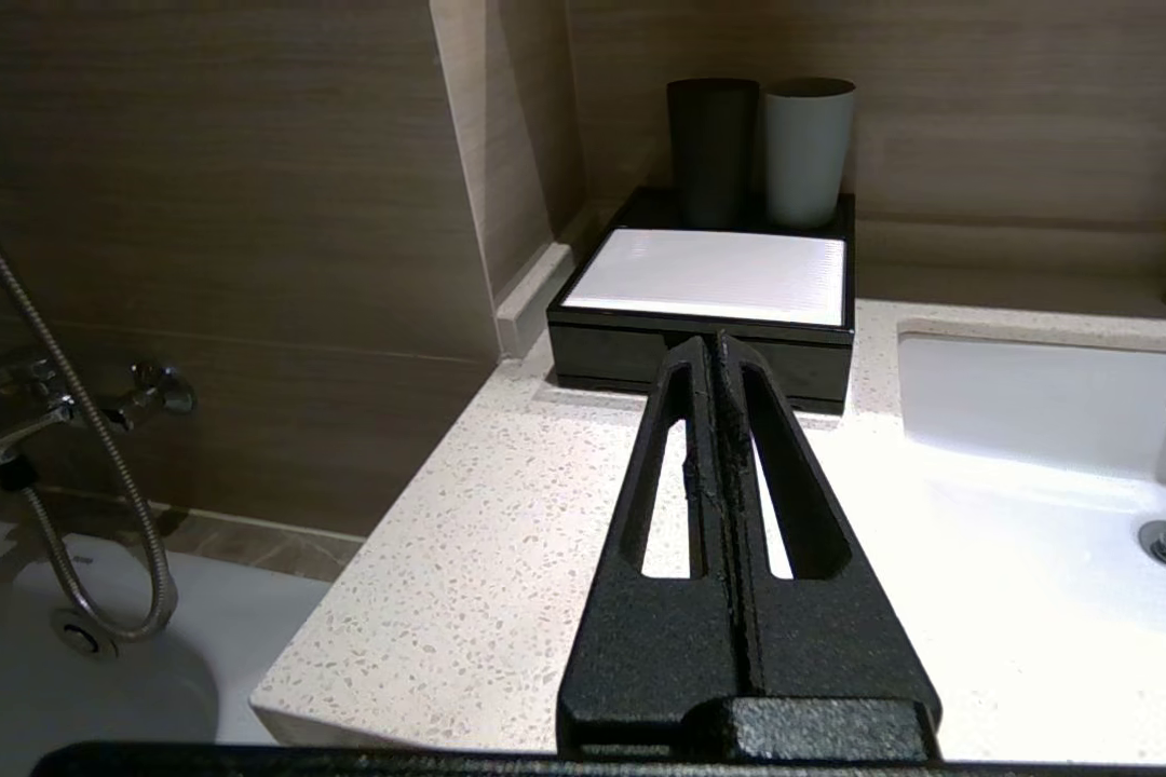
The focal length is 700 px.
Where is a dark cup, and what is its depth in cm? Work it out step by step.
Position in the image: (712, 104)
Edge pixels: (712, 79), (712, 228)
Size in the image = 228 - 79 = 149 px
Real size ≈ 12.0 cm
Distance from the camera = focal length * real size / size in the image = 700 * 12.0 / 149 = 56.4 cm
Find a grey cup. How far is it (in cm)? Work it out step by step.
Position in the image: (808, 114)
Edge pixels: (809, 78), (809, 228)
Size in the image = 228 - 78 = 150 px
Real size ≈ 12.7 cm
Distance from the camera = focal length * real size / size in the image = 700 * 12.7 / 150 = 59.3 cm
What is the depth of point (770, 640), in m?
0.074
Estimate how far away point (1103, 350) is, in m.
0.567
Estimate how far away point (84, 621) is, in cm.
74.1
